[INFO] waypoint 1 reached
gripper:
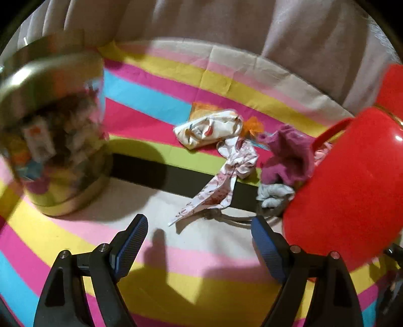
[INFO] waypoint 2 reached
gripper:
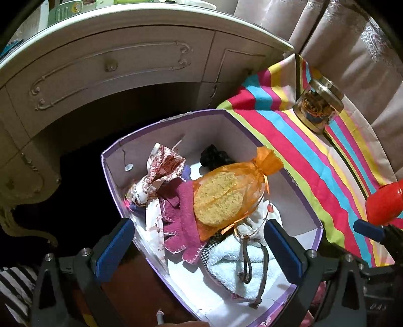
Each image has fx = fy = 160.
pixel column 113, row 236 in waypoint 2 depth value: 3.0 inches
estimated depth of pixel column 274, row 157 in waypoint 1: 7.4 inches
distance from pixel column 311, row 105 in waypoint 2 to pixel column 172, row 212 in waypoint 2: 18.6 inches
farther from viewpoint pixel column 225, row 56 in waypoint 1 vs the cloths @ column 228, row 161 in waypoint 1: pixel column 225, row 56 in waypoint 1
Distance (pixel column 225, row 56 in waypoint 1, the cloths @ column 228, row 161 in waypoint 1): 9.3 inches
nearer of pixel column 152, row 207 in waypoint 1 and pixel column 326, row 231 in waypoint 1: pixel column 326, row 231 in waypoint 1
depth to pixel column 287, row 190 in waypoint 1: 5.8 inches
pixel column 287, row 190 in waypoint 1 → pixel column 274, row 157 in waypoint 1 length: 2.2 inches
